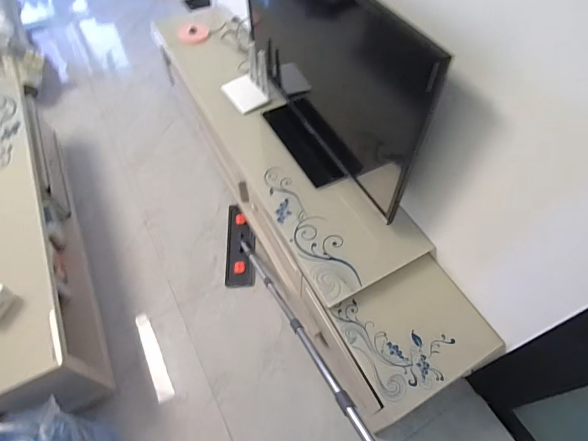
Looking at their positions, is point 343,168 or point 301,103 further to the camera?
point 301,103

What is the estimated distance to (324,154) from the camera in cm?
134.0

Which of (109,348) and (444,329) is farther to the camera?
(109,348)

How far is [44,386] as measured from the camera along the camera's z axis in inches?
45.25

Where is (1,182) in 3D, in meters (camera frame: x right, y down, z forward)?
(-1.011, -0.133, 1.343)

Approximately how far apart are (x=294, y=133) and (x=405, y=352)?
86.0 centimetres

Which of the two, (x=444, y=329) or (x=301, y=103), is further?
(x=301, y=103)

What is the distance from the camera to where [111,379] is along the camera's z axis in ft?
4.59

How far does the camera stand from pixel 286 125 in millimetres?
1471

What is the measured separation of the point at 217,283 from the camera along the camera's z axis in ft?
5.29

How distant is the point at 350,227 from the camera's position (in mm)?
1241

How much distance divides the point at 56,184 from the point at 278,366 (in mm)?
1180

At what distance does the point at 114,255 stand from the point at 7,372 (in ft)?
2.21

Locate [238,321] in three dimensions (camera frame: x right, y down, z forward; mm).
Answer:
(-217, 399, 1521)

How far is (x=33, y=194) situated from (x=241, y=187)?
2.385 ft

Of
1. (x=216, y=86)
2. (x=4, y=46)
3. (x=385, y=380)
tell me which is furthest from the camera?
(x=4, y=46)

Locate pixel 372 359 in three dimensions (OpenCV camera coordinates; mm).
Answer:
(224, 391, 1067)

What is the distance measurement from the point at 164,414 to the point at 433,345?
969 millimetres

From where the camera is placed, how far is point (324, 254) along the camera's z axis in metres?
1.19

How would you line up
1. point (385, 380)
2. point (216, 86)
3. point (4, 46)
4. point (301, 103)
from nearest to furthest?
point (385, 380) < point (301, 103) < point (216, 86) < point (4, 46)

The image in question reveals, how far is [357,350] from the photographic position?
109.3 cm

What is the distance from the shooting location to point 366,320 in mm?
1131

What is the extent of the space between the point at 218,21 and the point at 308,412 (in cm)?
181.0
